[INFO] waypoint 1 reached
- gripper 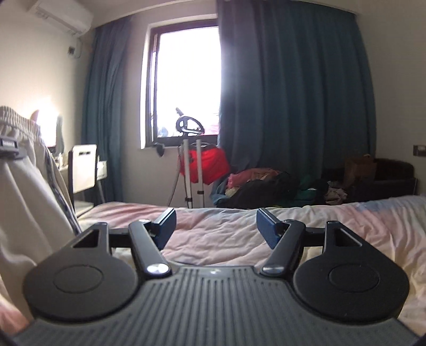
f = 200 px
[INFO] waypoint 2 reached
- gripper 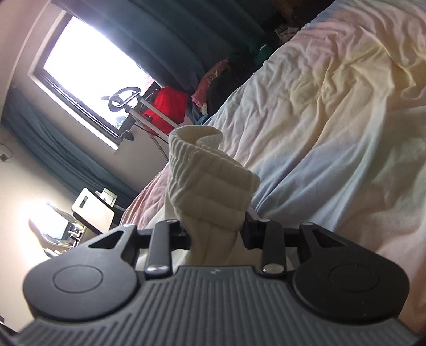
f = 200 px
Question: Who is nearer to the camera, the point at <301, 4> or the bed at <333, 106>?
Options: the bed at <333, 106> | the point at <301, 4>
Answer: the bed at <333, 106>

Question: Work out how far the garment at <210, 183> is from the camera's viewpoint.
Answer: 0.1m

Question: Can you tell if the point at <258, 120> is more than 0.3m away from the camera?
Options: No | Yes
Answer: Yes

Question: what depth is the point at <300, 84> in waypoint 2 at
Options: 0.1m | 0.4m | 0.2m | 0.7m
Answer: 0.4m

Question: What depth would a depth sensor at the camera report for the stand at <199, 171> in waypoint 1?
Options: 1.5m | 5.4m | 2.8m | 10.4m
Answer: 1.5m

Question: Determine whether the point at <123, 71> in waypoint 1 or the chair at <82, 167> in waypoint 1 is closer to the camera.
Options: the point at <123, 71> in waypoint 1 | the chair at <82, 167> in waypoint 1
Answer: the chair at <82, 167> in waypoint 1

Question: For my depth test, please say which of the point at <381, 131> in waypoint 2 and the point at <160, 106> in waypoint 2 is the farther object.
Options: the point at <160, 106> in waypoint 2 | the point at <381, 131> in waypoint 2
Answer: the point at <160, 106> in waypoint 2

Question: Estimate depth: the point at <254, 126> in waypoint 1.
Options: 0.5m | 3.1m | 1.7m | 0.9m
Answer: 1.7m

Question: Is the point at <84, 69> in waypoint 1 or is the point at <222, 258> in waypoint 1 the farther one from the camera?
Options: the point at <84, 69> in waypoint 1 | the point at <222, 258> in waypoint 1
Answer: the point at <84, 69> in waypoint 1

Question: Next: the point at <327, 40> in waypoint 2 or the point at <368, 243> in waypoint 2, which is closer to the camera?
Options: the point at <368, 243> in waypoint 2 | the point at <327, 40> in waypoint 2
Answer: the point at <368, 243> in waypoint 2

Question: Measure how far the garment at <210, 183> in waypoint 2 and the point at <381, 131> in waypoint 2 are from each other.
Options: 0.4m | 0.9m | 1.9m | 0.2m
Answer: 0.2m

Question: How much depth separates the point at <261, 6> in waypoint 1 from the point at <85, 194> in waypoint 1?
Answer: 0.3m

